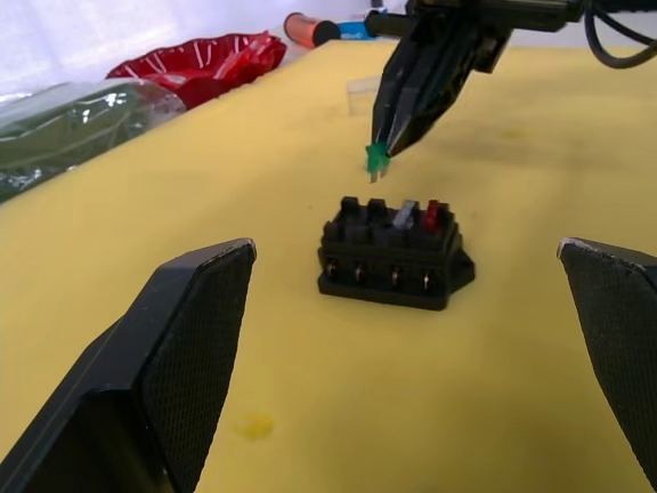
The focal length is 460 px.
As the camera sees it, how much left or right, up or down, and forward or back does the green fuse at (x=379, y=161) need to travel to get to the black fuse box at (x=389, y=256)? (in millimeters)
5 mm to the right, 43 mm down and 3 mm forward
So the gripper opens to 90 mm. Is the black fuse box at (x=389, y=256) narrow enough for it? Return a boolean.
true
